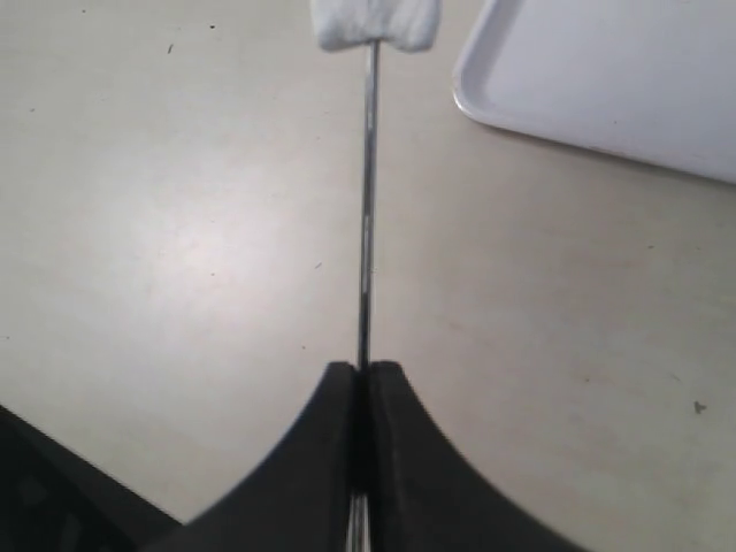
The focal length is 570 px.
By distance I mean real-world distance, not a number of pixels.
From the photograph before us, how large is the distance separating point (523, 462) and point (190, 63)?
0.377 meters

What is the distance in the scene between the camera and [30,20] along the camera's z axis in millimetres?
574

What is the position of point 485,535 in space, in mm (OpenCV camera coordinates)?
(13, 30, 61)

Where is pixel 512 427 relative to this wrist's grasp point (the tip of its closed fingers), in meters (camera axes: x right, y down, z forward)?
(0.070, 0.051, 0.150)

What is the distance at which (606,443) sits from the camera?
25.2 cm

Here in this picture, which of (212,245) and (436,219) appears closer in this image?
(436,219)

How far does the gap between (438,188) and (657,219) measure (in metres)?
0.114

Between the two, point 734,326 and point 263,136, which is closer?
point 734,326

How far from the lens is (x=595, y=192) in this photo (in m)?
0.291

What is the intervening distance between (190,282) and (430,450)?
0.322 m

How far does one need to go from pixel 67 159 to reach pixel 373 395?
1.517 ft

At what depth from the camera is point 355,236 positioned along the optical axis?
0.339 metres

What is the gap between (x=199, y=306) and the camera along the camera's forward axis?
0.368m

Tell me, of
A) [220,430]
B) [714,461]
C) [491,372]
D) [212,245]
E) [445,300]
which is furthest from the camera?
[212,245]

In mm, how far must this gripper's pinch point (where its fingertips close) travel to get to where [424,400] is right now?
179

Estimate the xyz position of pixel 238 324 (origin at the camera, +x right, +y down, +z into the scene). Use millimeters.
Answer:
(-79, 45, 351)

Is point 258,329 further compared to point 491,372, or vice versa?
point 258,329

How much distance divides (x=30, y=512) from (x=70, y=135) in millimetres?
293

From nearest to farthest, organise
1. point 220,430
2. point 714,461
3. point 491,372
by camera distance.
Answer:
point 714,461
point 491,372
point 220,430

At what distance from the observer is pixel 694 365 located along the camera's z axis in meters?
0.249

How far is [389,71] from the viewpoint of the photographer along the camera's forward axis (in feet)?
1.218

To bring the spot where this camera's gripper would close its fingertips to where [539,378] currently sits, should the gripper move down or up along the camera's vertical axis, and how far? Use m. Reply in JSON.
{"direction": "down", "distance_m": 0.028}

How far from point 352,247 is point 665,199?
16.6cm

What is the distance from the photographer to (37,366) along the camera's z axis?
40.9 cm

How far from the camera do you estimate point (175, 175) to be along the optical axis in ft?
1.372

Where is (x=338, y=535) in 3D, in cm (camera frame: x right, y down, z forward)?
(-0.3, 3.2, 6.4)

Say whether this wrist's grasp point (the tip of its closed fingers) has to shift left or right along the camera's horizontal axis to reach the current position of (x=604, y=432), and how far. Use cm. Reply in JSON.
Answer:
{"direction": "right", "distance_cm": 10.6}
